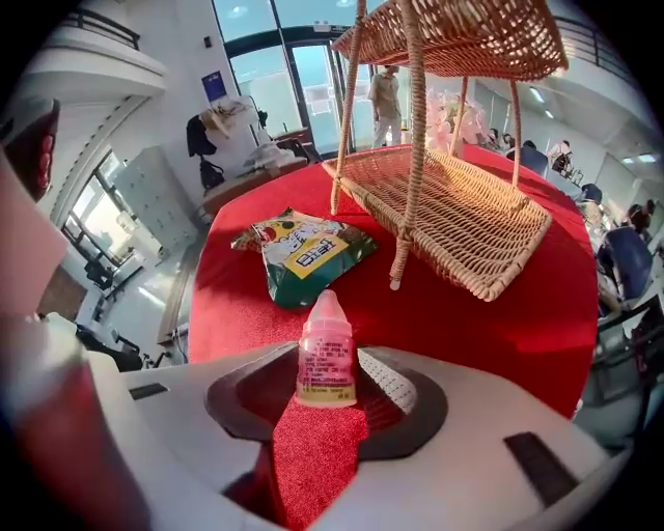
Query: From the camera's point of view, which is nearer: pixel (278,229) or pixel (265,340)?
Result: pixel (265,340)
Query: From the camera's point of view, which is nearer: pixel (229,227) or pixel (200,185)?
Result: pixel (229,227)
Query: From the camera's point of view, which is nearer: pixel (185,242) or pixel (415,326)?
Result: pixel (415,326)
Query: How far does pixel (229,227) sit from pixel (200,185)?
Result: roughly 118.8 in
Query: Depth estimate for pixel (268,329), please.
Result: roughly 5.4 in
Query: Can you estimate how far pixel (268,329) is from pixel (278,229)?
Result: roughly 4.6 in
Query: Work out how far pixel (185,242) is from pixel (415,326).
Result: roughly 134.1 in
